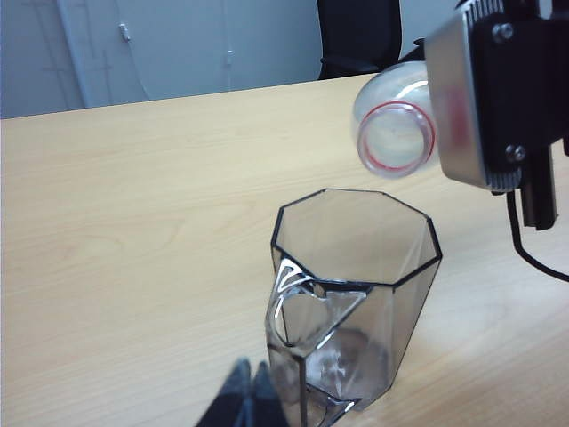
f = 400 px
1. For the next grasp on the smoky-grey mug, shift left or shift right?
Right
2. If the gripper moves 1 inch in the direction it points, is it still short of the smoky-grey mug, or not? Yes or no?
Yes
